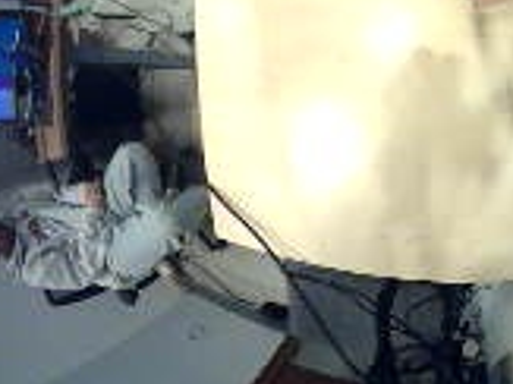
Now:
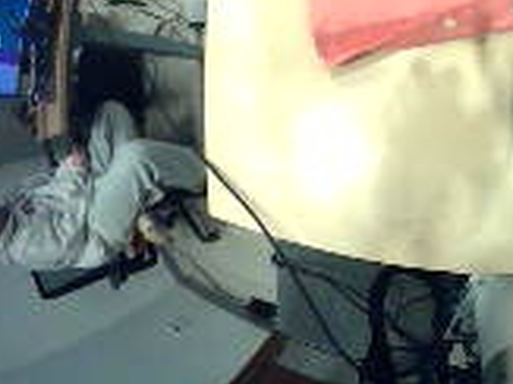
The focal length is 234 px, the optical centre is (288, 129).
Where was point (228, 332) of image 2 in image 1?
[244, 336]
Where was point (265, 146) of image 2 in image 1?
[263, 164]
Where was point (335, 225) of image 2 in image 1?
[336, 236]
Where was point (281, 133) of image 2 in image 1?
[278, 151]
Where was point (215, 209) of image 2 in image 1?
[221, 231]
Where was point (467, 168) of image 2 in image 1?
[467, 175]
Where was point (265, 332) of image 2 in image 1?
[281, 334]
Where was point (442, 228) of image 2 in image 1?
[444, 235]
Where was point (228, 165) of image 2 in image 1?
[229, 184]
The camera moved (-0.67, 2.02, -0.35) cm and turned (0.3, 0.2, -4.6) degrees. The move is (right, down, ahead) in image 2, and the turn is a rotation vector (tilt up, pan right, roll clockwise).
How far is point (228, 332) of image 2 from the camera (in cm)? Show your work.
Same point in image 1: (244, 336)
Lens distortion: too large to triangulate
Estimated depth ≈ 114.7 cm
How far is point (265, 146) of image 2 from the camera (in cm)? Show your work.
Same point in image 1: (263, 164)
Lens distortion: small
Without the rotation = (263, 164) rotated by (-0.3, -0.2, 4.6) degrees = (259, 163)
Disparity in y = 163 − 146 = 17 px
Pixels from centre = 163 − 129 = 34 px
Depth = (focal length × move down − pixels from centre × move ahead) ÷ disparity = (234 × 2.02 − 34 × (-0.35)) ÷ 17 = (472.68 − (-11.9)) ÷ 17 = 484.58 ÷ 17 = 28.5 cm
